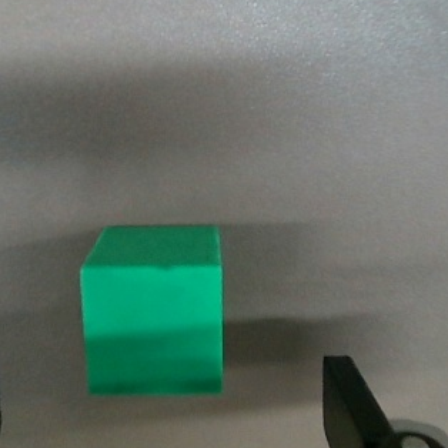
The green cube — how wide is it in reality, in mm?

35 millimetres

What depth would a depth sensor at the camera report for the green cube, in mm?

138 millimetres

